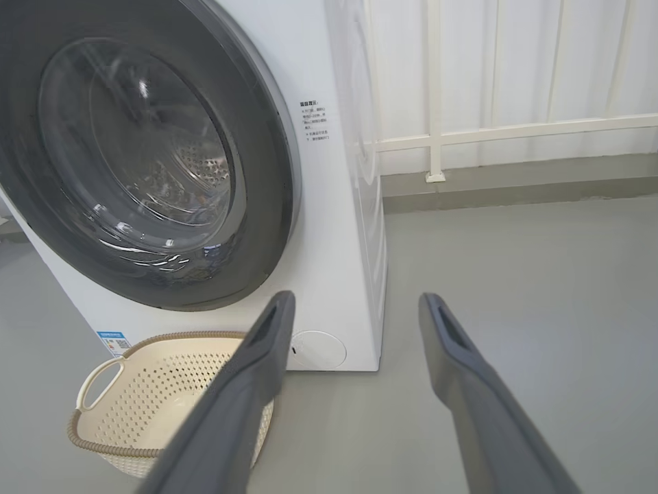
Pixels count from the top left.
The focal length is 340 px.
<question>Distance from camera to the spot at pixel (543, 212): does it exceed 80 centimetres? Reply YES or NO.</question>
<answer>YES</answer>
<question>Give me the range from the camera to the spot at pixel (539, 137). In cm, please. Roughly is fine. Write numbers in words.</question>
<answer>One hundred twenty-three centimetres</answer>
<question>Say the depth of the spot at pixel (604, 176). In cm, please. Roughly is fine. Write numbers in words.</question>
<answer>One hundred nine centimetres</answer>
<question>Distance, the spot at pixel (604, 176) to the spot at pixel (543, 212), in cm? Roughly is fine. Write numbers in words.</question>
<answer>Twenty-five centimetres</answer>
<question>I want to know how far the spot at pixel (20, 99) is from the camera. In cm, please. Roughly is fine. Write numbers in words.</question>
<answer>Forty-five centimetres</answer>
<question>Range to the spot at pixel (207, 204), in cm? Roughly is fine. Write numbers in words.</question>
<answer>Fifty-three centimetres</answer>
